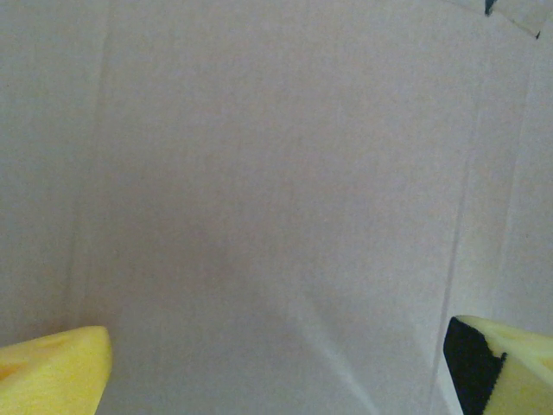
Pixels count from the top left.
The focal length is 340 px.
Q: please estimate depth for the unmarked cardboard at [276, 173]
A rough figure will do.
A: roughly 12 centimeters
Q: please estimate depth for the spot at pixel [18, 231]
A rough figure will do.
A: roughly 10 centimeters
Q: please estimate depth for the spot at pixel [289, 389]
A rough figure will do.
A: roughly 13 centimeters
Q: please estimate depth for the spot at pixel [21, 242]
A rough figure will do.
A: roughly 10 centimeters
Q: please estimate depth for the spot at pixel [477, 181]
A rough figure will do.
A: roughly 15 centimeters
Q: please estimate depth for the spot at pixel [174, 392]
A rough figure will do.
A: roughly 11 centimeters
